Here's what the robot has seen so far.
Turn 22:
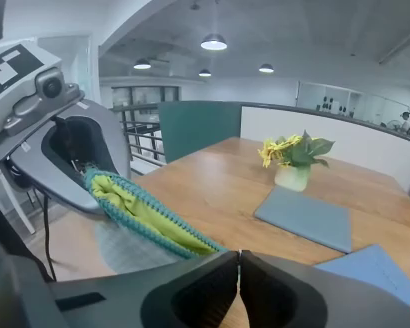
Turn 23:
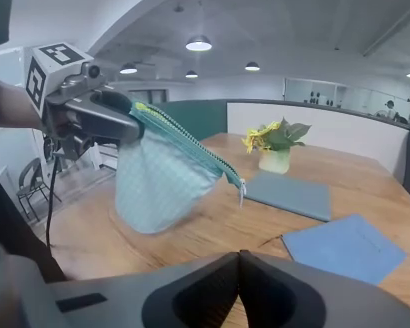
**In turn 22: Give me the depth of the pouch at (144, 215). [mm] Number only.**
93

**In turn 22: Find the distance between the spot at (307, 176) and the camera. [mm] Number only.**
364

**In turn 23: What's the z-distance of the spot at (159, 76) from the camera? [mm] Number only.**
4696

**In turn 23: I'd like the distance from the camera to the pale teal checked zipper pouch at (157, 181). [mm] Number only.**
206

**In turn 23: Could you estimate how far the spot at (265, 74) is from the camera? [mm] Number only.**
4120

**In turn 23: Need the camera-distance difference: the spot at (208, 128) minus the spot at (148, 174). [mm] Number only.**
858

